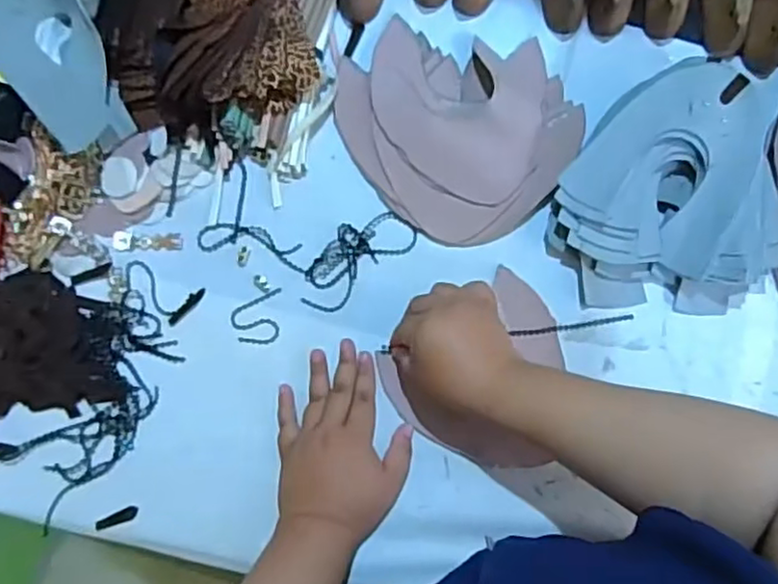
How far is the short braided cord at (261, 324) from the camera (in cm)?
60.4
